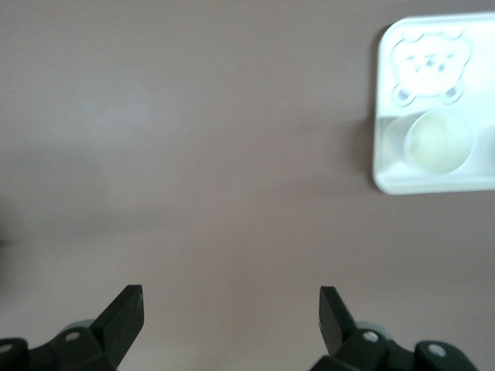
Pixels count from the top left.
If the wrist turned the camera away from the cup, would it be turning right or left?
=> left
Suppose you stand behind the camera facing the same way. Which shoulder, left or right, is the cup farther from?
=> left
